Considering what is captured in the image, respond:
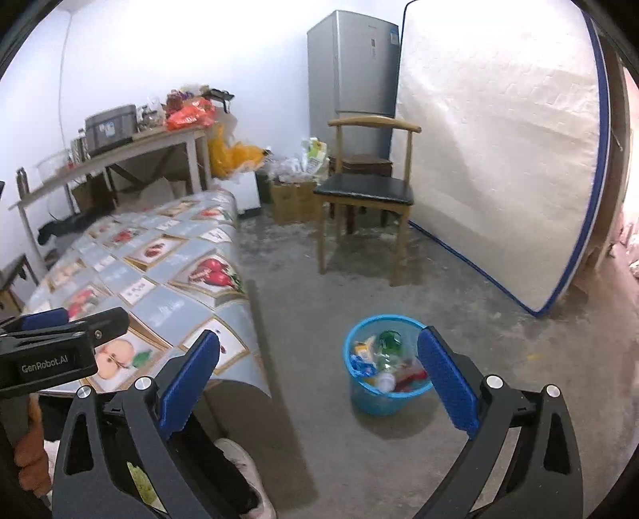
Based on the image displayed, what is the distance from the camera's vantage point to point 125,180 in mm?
1491

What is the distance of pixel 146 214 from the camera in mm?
666

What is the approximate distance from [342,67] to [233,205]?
1.407 m

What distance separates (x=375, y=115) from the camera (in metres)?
1.606

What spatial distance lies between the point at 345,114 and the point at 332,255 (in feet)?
3.525

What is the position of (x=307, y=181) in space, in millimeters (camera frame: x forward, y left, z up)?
(1570, 63, 549)

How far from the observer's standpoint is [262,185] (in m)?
1.778

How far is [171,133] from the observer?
0.720 metres

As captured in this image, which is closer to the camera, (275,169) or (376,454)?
(376,454)

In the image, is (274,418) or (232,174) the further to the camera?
(232,174)

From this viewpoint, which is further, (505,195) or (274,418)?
(505,195)

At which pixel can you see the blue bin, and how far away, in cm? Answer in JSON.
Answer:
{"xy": [372, 403], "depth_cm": 53.7}

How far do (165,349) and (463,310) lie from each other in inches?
42.14

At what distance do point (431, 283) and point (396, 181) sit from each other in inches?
20.17

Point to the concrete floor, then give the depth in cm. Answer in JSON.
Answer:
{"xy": [499, 319], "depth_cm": 84.3}

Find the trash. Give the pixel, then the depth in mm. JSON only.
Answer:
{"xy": [380, 359], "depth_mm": 511}

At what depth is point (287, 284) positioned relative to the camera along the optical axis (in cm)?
111.7

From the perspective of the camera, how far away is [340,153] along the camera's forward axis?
1153 millimetres

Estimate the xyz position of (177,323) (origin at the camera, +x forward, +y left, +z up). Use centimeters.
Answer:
(26.8, 17.5, -7.6)

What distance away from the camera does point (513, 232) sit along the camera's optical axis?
89.9 centimetres
